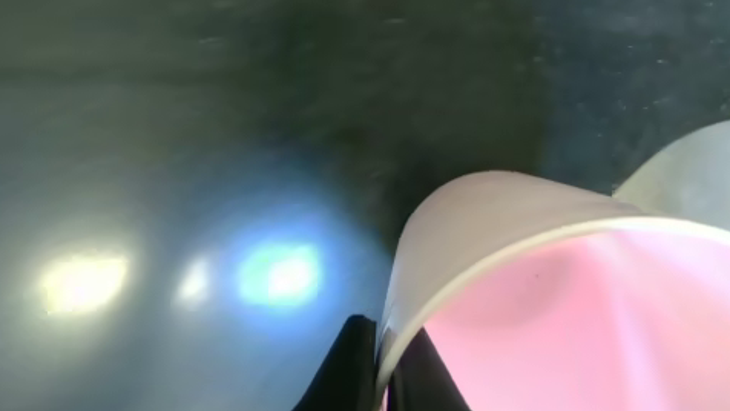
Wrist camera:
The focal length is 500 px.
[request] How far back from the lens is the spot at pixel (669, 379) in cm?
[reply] 12.3 cm
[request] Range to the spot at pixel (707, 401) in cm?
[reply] 11.5 cm
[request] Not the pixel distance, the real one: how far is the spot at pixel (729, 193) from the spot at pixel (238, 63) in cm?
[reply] 19.9 cm
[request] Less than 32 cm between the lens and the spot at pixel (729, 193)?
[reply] yes
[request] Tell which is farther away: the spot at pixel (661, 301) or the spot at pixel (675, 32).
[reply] the spot at pixel (675, 32)
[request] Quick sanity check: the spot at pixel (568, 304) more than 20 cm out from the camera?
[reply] no
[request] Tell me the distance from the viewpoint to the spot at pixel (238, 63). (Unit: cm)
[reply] 14.1 cm
